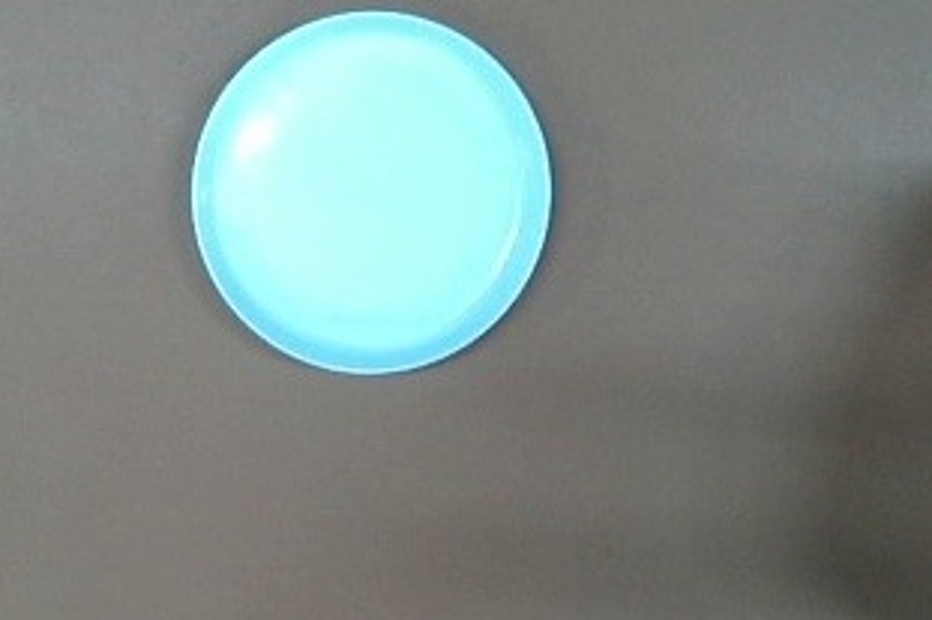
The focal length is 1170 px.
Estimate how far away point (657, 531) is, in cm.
64.0
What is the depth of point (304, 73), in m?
0.597
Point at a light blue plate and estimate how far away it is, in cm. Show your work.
Location: (370, 166)
Edge pixels: (371, 13), (371, 372)
Apparent size = 372 - 13 = 359 px
Physical size ~ 18.4 cm
Depth = focal length * physical size / apparent size = 1170 * 18.4 / 359 = 60.0 cm
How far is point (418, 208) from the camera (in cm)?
60.9
